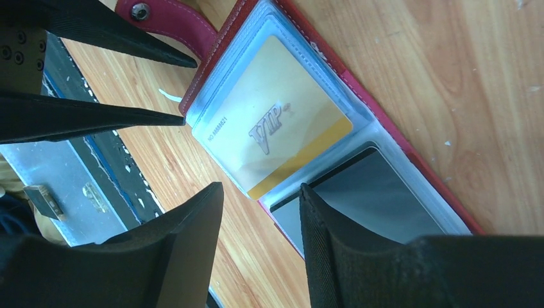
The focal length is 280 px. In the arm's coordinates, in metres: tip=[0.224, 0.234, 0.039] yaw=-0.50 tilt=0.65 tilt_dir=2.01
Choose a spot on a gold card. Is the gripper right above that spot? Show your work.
Gold card: pixel (278, 122)
Going straight down, the gripper lands at: (269, 178)
Offset right in the image ≈ 0.006 m
Offset up in the image ≈ 0.036 m
Image right, in the arm's axes = (cos(yaw), sin(yaw)) = (cos(-0.50), sin(-0.50)) = (0.878, -0.479)
Image up, in the arm's axes = (-sin(yaw), cos(yaw)) = (0.479, 0.878)
Move = offset right × image right + offset up × image up = 0.006 × (0.878, -0.479) + 0.036 × (0.479, 0.878) = (0.023, 0.029) m
New position = tip + move = (0.224, 0.234) + (0.023, 0.029) = (0.247, 0.263) m
Length of the move = √(0.023² + 0.029²) = 0.037 m
Lined up (within 0.02 m)? 0.037 ≥ 0.02, so no
